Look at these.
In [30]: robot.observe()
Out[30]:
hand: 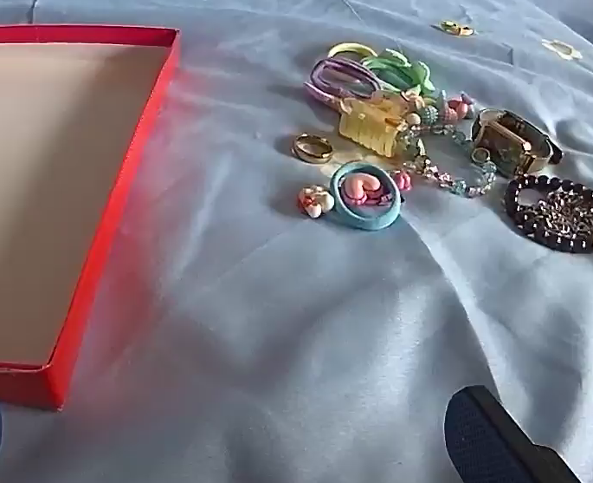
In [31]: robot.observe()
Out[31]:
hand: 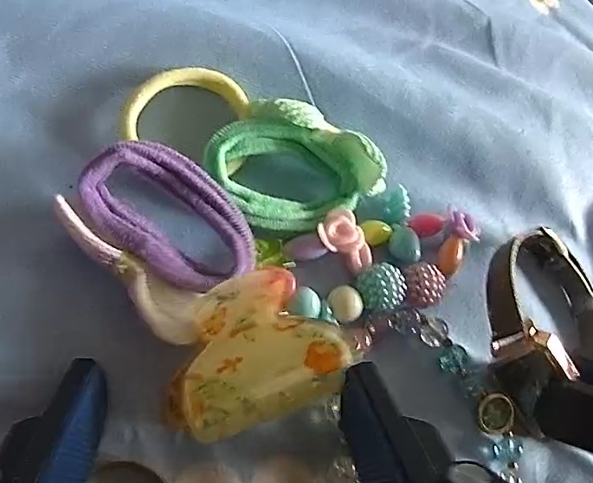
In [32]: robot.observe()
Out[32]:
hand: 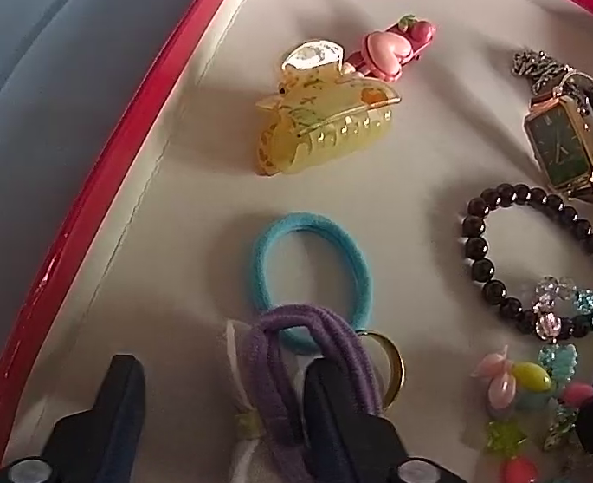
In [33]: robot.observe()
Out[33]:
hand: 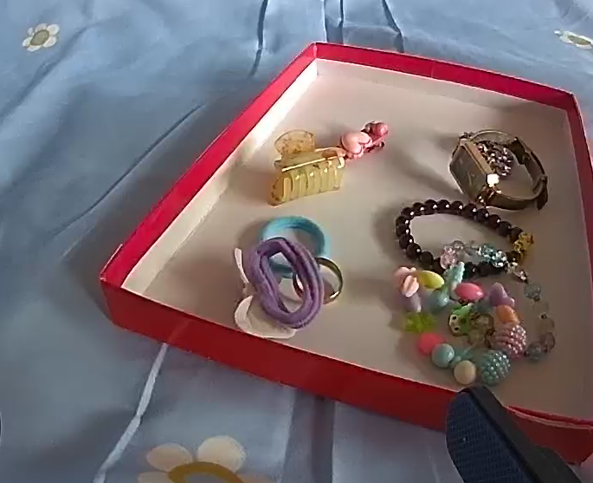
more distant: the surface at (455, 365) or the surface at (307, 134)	the surface at (307, 134)
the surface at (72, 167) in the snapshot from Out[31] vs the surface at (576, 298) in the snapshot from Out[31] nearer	the surface at (72, 167) in the snapshot from Out[31]
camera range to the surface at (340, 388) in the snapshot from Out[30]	17.8 centimeters
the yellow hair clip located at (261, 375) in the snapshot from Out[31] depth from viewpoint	11.1 centimeters
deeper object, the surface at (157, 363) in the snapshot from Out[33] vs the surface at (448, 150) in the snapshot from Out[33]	the surface at (448, 150) in the snapshot from Out[33]
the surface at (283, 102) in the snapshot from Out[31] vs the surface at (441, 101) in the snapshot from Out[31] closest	the surface at (283, 102) in the snapshot from Out[31]
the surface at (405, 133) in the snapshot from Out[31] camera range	16.9 centimeters
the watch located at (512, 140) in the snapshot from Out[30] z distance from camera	29.5 centimeters
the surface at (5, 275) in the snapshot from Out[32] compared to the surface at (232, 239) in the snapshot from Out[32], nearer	the surface at (5, 275) in the snapshot from Out[32]
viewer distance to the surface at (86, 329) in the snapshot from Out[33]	21.8 centimeters
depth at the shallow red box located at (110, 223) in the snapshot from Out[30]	22.1 centimeters
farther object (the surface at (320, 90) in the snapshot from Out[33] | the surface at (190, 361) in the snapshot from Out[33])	the surface at (320, 90) in the snapshot from Out[33]
